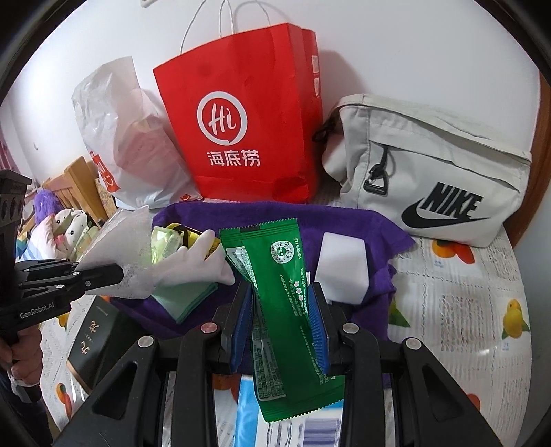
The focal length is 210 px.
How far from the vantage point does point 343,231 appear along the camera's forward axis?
10.82 inches

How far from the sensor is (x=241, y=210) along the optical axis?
0.309m

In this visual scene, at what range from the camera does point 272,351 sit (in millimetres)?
99

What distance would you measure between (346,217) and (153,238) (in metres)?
0.262

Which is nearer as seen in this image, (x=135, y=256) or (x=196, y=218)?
(x=135, y=256)

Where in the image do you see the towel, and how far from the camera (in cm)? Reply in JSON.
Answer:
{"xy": [344, 220], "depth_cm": 27.2}

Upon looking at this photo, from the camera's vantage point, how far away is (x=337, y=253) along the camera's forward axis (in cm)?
21.5

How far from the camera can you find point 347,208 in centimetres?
27.3

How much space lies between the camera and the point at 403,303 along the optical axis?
8.23 inches

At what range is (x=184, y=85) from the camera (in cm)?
22.7

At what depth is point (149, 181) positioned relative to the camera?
1.096 feet

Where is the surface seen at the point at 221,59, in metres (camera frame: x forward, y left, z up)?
(0.190, 0.073, 0.217)

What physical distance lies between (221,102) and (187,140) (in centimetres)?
10.5

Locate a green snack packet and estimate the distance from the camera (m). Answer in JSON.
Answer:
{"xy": [279, 295], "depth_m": 0.118}

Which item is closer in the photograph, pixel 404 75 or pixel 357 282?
pixel 357 282

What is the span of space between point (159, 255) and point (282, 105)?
236mm

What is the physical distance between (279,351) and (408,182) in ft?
0.768

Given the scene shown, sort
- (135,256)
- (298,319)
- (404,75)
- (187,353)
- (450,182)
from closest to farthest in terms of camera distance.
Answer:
(187,353) → (298,319) → (135,256) → (450,182) → (404,75)

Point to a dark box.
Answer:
[96, 340]

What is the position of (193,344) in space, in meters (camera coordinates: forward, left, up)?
(0.066, 0.032, -0.041)
